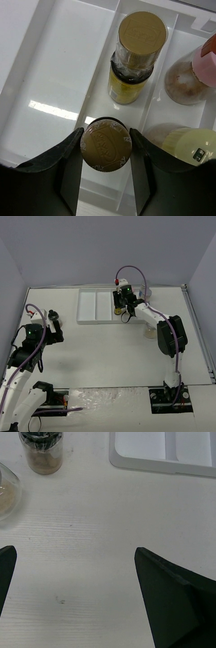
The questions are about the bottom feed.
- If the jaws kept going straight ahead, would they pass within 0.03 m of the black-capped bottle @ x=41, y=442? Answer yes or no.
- No
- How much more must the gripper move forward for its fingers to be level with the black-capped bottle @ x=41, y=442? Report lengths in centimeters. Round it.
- ~18 cm
